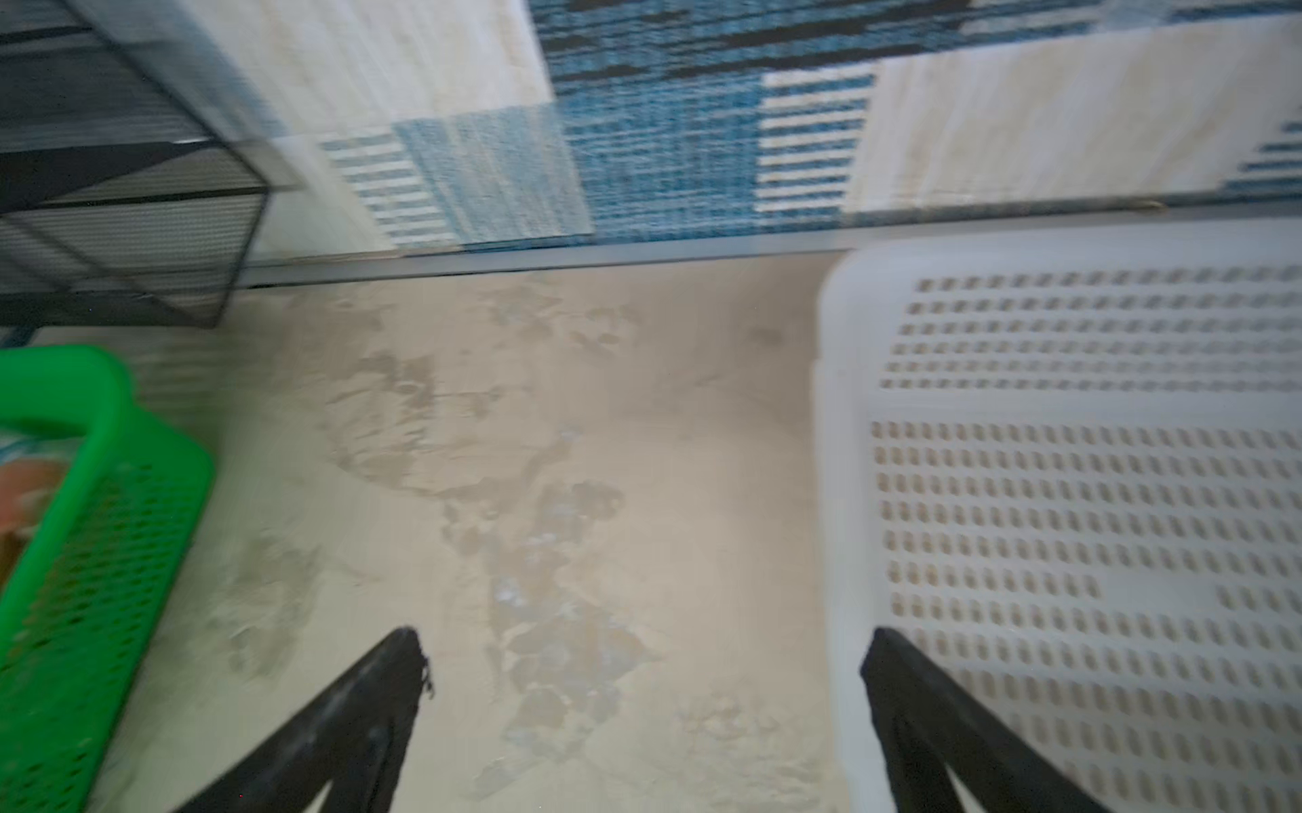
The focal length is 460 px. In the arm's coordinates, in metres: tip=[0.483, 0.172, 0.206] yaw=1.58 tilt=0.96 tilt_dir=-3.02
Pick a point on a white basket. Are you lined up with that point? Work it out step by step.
White basket: at (1060, 382)
Where the gripper would land if lowered straight down: (694, 659)
Offset right in the image ~ 0.225 m
Offset up in the image ~ 0.133 m
Image right, in the arm's axes = (cos(yaw), sin(yaw)) = (cos(1.58), sin(1.58)) = (-0.009, 1.000)
Image up, in the arm's axes = (-sin(yaw), cos(yaw)) = (-1.000, -0.009)
Move = offset right * image right + offset up * image up = 0.225 * (-0.009, 1.000) + 0.133 * (-1.000, -0.009) = (-0.135, 0.224) m
New position = tip + move = (0.483, 0.172) + (-0.135, 0.224) = (0.348, 0.396) m
Distance to move = sqrt((-0.135)**2 + 0.224**2) = 0.262 m
Lined up (within 0.02 m)? 0.262 >= 0.02, so no
